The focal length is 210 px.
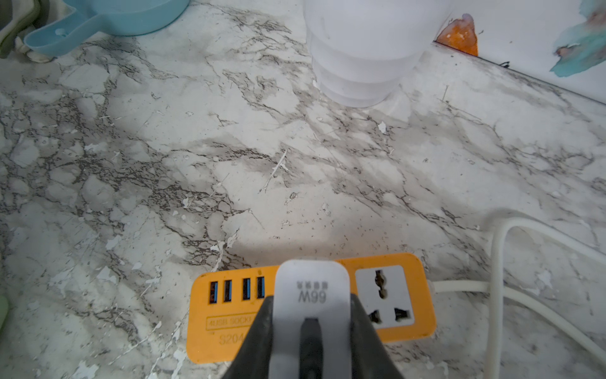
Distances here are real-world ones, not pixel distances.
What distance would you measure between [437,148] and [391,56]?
0.10m

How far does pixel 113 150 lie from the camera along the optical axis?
208 mm

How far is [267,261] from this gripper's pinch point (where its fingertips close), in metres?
0.08

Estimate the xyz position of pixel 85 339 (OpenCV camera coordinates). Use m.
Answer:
(-0.159, 0.102, 0.154)

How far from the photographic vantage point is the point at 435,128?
22.1 cm

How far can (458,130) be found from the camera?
22.0 cm

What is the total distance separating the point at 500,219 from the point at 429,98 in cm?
13.2

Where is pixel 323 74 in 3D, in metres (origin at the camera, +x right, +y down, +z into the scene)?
(0.018, -0.101, 0.200)

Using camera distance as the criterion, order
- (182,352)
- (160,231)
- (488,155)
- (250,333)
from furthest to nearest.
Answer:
(488,155) > (160,231) > (182,352) > (250,333)

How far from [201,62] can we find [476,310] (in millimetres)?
351

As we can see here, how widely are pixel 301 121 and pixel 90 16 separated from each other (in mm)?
274

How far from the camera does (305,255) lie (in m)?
0.17

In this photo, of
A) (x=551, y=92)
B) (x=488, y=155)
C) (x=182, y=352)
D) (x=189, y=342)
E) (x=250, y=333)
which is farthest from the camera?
(x=551, y=92)

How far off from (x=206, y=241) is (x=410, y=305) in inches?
6.25

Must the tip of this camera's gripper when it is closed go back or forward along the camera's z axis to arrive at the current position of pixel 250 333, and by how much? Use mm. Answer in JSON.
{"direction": "back", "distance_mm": 22}

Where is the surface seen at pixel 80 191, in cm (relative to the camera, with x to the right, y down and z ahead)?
(-20.5, 0.3, 19.3)

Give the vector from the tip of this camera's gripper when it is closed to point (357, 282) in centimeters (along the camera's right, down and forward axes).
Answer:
(3.4, 0.7, 4.4)

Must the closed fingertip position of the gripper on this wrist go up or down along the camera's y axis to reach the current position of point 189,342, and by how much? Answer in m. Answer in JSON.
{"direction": "down", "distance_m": 0.034}

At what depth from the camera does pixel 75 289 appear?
0.542 feet

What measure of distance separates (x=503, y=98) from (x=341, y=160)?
0.656ft

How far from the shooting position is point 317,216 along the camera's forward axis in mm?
187

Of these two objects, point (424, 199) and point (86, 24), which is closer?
point (424, 199)

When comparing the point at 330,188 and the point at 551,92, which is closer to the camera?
the point at 330,188

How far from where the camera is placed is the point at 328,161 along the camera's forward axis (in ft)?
0.68

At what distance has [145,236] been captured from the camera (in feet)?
0.59

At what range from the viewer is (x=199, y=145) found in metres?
0.21

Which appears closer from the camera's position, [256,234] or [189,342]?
[189,342]
